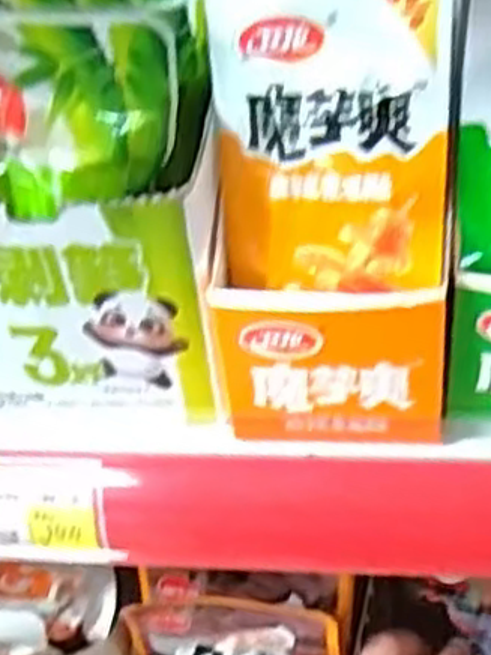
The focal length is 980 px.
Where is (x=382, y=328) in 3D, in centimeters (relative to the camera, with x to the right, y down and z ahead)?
(4.1, 0.1, 29.9)

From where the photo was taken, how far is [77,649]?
0.44m

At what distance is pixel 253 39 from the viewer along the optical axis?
0.950 feet

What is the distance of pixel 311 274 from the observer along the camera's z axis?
0.31 meters

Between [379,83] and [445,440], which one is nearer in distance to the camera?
[379,83]

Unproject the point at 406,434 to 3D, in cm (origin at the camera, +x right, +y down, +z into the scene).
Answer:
(5.4, 3.6, 32.8)

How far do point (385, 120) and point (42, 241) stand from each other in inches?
4.20

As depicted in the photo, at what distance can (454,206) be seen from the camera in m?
0.30

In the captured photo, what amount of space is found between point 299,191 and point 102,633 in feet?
0.81

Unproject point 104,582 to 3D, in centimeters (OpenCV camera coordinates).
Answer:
(-6.5, 11.7, 44.3)

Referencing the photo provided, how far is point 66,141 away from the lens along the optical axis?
0.28m

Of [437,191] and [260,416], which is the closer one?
[437,191]

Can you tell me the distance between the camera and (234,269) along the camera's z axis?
320mm

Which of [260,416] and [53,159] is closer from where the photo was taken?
[53,159]

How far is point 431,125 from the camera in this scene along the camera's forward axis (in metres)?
0.29

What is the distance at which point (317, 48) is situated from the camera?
287 millimetres

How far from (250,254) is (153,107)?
0.06 metres

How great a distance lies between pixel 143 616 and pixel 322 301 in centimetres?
20.0

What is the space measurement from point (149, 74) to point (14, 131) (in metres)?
0.04

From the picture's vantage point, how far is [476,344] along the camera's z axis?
309 mm

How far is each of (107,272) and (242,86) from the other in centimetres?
6.8
